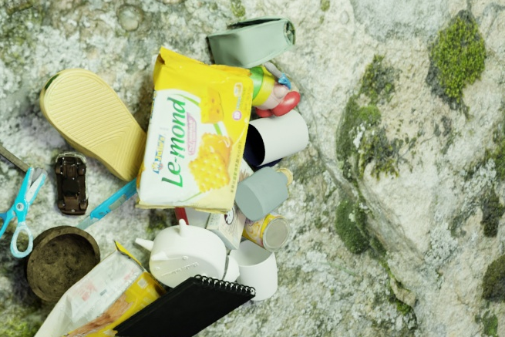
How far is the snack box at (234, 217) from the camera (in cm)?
122.5
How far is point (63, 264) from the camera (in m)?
1.069
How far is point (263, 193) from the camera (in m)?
1.219
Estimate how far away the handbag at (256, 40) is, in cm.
115.0
